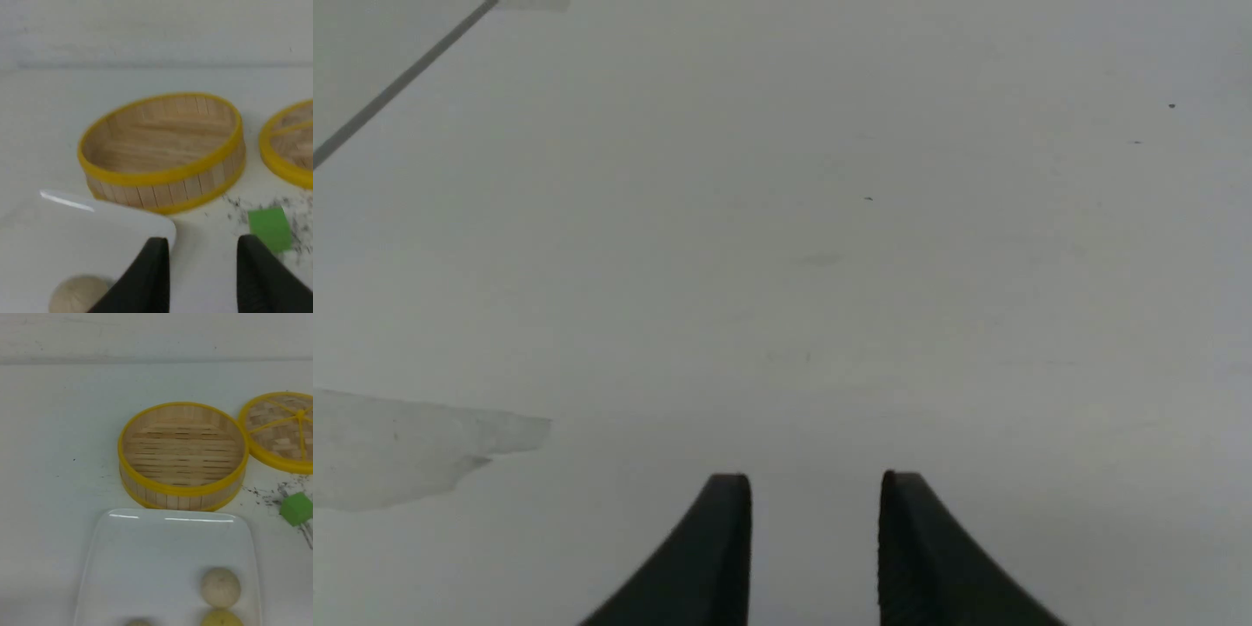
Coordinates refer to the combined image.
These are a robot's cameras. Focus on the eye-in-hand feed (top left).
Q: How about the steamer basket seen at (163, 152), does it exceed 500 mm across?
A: No.
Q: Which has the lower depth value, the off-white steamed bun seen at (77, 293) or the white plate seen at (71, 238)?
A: off-white steamed bun
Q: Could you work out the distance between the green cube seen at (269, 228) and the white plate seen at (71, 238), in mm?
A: 229
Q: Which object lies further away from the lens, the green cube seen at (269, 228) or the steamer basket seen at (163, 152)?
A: steamer basket
